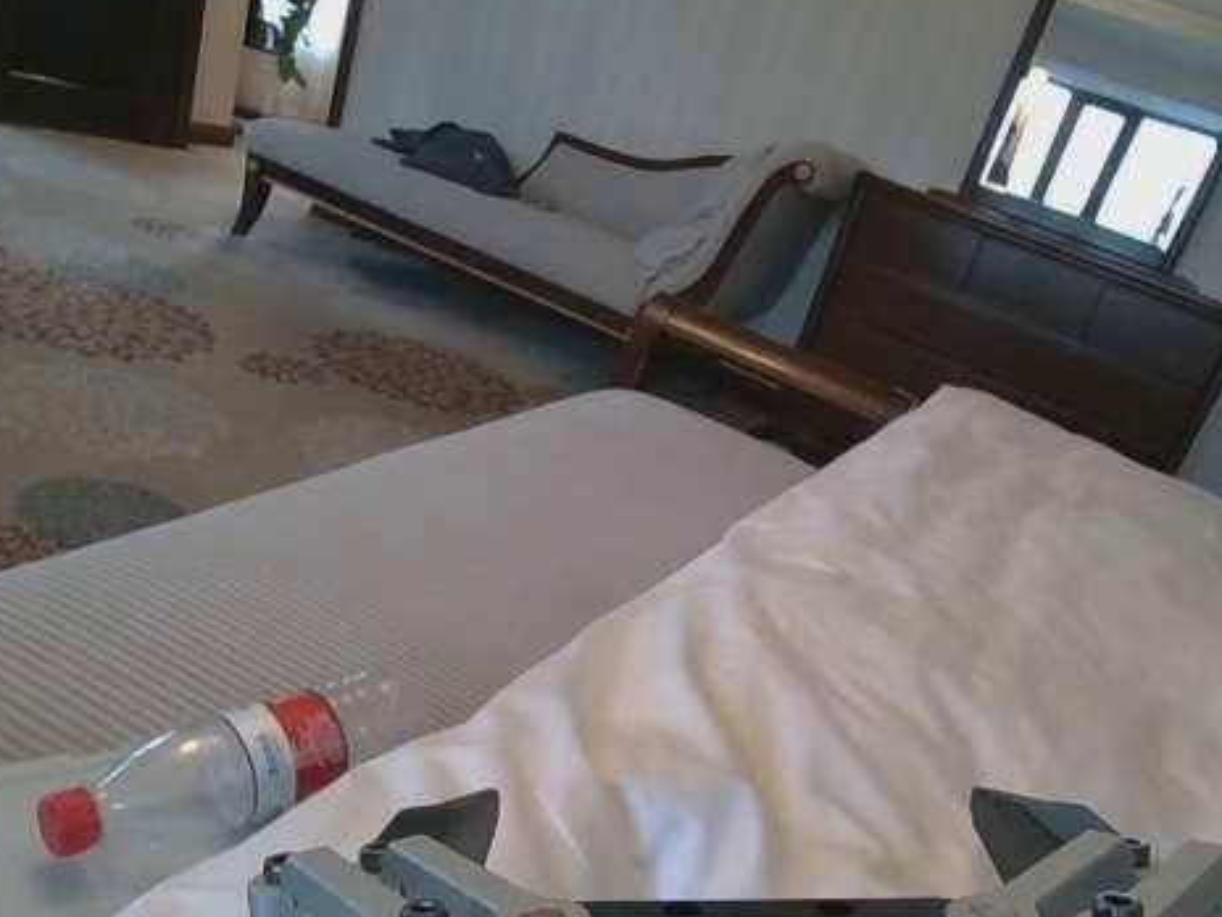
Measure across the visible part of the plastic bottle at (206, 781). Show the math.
True size ≈ 19.6 cm
Endpoints: (62, 858), (393, 684)
Apparent size = √((393 - 62)² + (858 - 684)²) = 374 px
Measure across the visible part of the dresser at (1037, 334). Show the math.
True size ≈ 108.9 cm
Endpoints: (832, 259), (1215, 399)
Apparent size = √((1215 - 832)² + (399 - 259)²) = 408 px
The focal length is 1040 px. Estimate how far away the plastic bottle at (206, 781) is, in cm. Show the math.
Depth = focal length × true size / apparent size = 1040 × 19.6 / 374 = 54.5 cm
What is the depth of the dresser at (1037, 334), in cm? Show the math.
Depth = focal length × true size / apparent size = 1040 × 108.9 / 408 = 277.6 cm
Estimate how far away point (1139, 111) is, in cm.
293.0
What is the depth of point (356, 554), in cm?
90.6
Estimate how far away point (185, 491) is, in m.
1.796
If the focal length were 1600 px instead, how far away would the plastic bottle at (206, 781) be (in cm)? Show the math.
Depth = focal length × true size / apparent size = 1600 × 19.6 / 374 = 83.9 cm
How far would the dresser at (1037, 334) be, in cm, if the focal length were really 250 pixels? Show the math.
Depth = focal length × true size / apparent size = 250 × 108.9 / 408 = 66.7 cm
